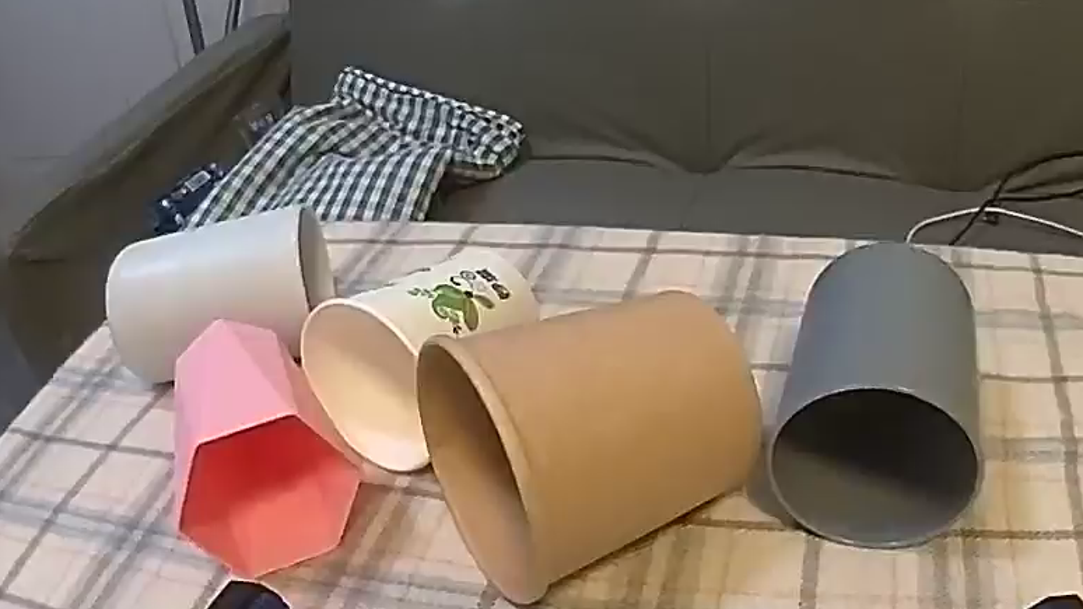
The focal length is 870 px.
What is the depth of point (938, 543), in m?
0.29
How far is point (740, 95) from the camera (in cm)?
97.1
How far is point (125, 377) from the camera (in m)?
0.38
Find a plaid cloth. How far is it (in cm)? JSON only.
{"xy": [374, 126], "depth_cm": 99.4}
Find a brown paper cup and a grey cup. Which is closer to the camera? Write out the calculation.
Brown paper cup: pixel (575, 430), depth ~ 23.9 cm
Grey cup: pixel (871, 455), depth ~ 32.1 cm
Comparison: 23.9 < 32.1
Closer: brown paper cup
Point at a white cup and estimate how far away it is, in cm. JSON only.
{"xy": [358, 347], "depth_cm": 31.7}
